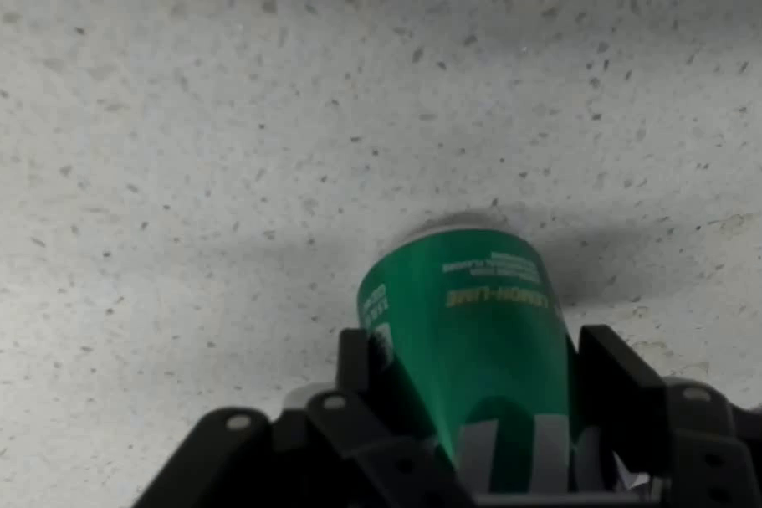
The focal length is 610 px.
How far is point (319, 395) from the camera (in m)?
0.125
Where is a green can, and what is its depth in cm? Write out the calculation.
Pixel: (460, 316)
Opposite edges: (388, 390), (569, 338)
Size in pixels = sqrt((569 - 388)**2 + (390 - 338)**2) = 188 px
True size ~ 4.7 cm
Depth = focal length * true size / size in pixels = 610 * 4.7 / 188 = 15.2 cm
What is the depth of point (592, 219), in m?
0.185
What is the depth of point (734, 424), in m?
0.119
